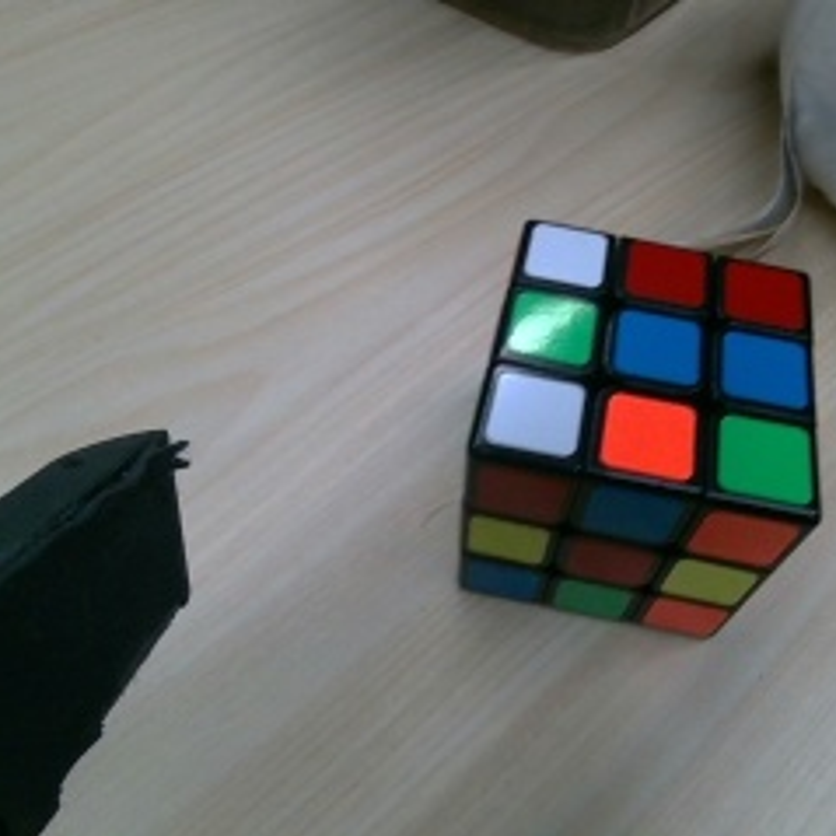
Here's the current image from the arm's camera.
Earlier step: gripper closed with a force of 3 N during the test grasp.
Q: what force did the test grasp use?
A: 3 N
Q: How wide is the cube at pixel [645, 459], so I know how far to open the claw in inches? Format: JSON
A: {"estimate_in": 2.2}
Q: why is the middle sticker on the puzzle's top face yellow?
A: It isn't yellow, the middle sticker on the top face is blue.
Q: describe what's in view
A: A scrambled Rubik's cube sits on a light wood-grain surface, with a black gripper finger at the left and parts of a dark object and a grey object at the top edges.
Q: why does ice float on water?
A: Ice is less dense than liquid water because water expands as it freezes.
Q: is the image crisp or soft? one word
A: Soft
